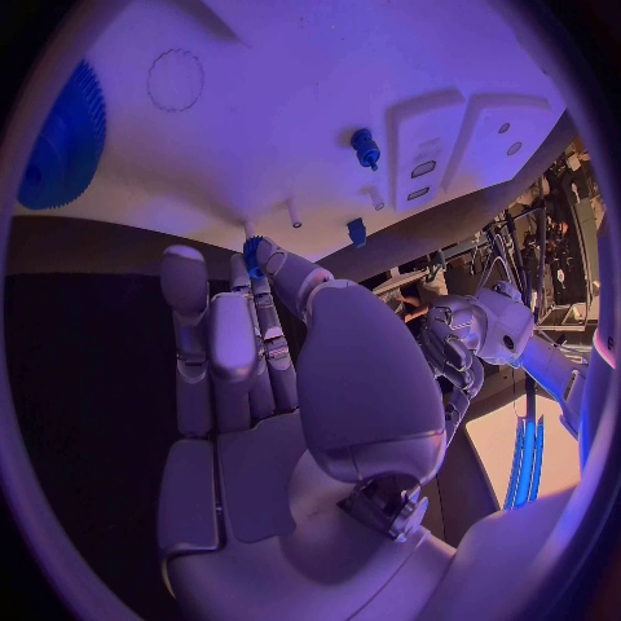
Of pixel (431, 188) and pixel (259, 155), the one with the larger depth is pixel (431, 188).
Between pixel (419, 189) and pixel (168, 190), the more distant from the lens is pixel (419, 189).
The offset in depth of pixel (281, 228) relative to pixel (307, 136) is 8.3cm.
The range from the camera to pixel (219, 211) is 11.0cm.
The direct distance between pixel (168, 190) and pixel (307, 136) works out to 8.4cm.
The 3D distance between pixel (431, 188) and pixel (281, 228) comes to 15.9cm.
